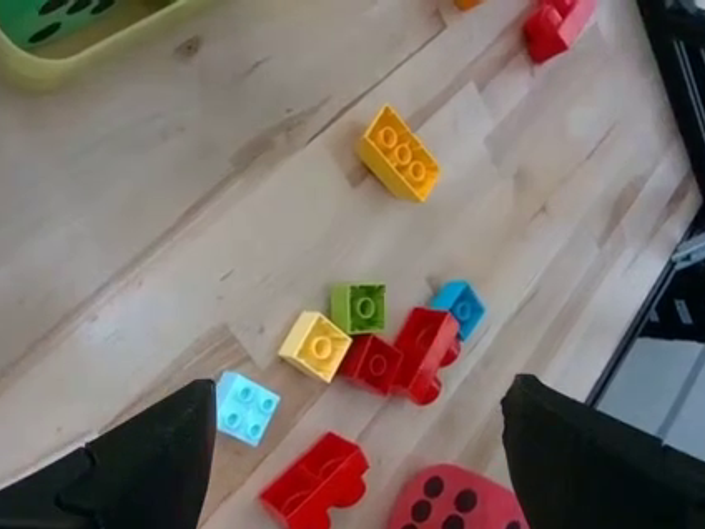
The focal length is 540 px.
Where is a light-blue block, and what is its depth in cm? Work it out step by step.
Position in the image: (246, 405)
Edges: (229, 433), (253, 382)
Size in pixels = √((253 - 229)² + (433 - 382)²) = 56 px
True size ≈ 3.1 cm
Distance from the camera = focal length × true size / size in pixels = 540 × 3.1 / 56 = 29.9 cm
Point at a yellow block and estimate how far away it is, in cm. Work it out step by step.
Position in the image: (391, 150)
Edges: (369, 125), (429, 194)
Size in pixels = √((429 - 369)² + (194 - 125)²) = 91 px
True size ≈ 6.3 cm
Distance from the camera = focal length × true size / size in pixels = 540 × 6.3 / 91 = 37.4 cm
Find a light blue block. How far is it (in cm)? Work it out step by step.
Position in the image: (458, 300)
Edges: (443, 289), (476, 324)
Size in pixels = √((476 - 443)² + (324 - 289)²) = 48 px
True size ≈ 3.7 cm
Distance from the camera = focal length × true size / size in pixels = 540 × 3.7 / 48 = 41.6 cm
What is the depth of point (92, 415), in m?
0.278
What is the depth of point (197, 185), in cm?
30.5
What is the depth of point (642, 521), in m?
0.065
